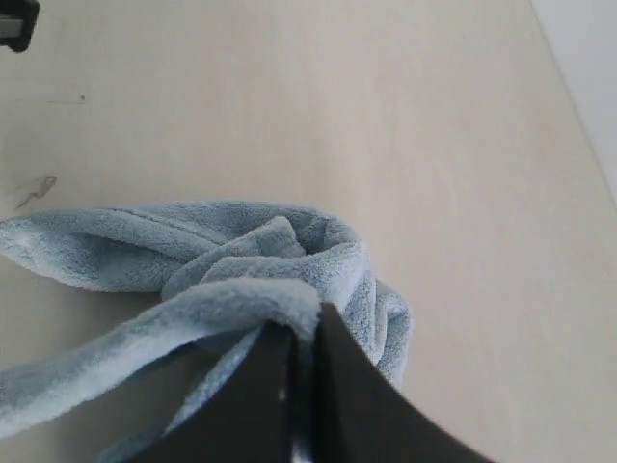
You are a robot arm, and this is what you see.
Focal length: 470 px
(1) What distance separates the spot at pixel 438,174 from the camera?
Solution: 0.499 m.
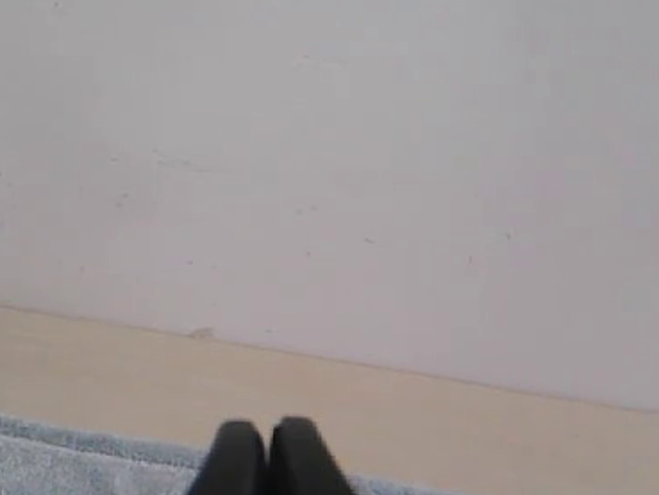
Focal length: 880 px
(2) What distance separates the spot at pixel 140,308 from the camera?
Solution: 0.733 m.
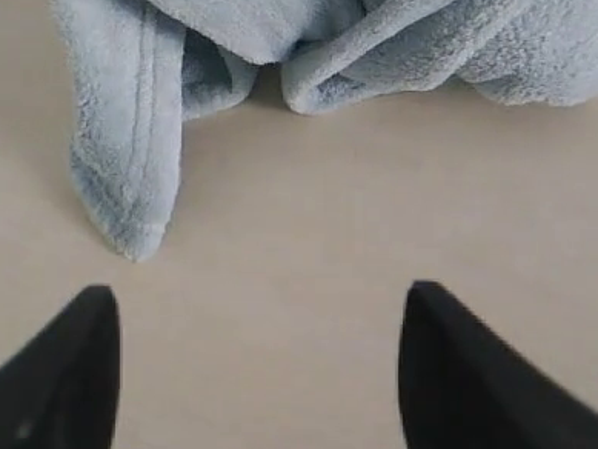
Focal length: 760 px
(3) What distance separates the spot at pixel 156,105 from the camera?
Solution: 0.323 m.
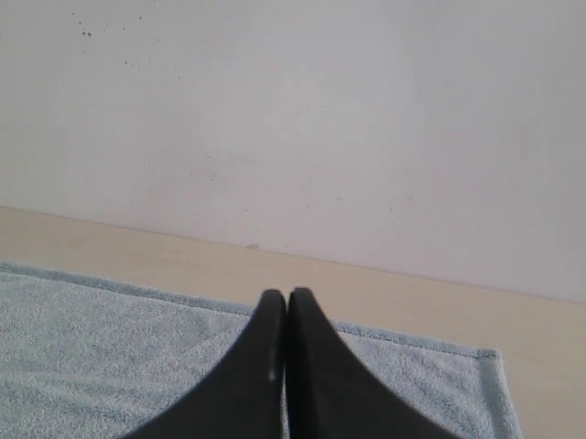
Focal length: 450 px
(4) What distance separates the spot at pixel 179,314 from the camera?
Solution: 0.541 m.
